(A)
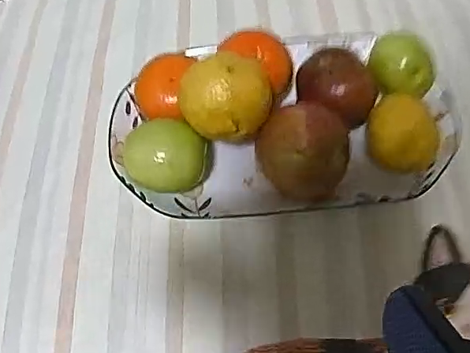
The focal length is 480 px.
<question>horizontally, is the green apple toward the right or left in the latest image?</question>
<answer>right</answer>
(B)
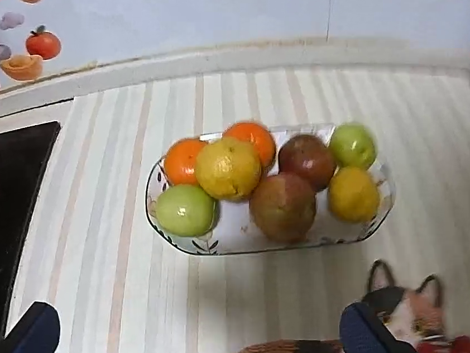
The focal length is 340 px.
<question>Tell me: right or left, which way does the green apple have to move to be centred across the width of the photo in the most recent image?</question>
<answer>left</answer>
